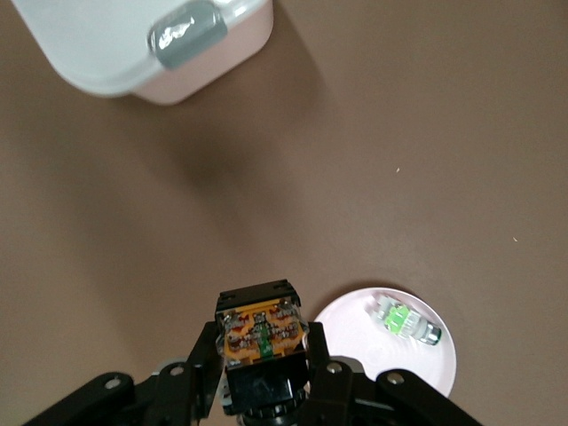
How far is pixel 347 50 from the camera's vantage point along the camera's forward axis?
1.412 ft

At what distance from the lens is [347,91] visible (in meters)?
0.432

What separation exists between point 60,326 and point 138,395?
456 mm

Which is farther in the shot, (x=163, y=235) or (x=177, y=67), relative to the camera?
(x=163, y=235)

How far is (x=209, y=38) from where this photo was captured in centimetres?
29.3

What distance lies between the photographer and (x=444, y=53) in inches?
16.60

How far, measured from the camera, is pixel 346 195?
0.435 meters

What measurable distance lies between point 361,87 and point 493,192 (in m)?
0.209

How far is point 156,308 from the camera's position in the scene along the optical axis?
458 millimetres

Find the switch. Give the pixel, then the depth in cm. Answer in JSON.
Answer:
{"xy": [264, 335], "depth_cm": 13.2}

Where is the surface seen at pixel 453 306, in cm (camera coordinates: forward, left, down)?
(42.9, -21.1, 11.6)

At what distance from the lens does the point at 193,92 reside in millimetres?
446

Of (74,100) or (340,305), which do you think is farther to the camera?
(74,100)

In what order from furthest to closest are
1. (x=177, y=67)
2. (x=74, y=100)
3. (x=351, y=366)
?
(x=74, y=100)
(x=177, y=67)
(x=351, y=366)

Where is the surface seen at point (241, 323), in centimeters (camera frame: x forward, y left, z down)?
(13.3, 1.7, 4.2)

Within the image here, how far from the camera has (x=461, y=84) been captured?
0.421m

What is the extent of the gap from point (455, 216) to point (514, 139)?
0.118 m

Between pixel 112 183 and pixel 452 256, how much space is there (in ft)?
1.481
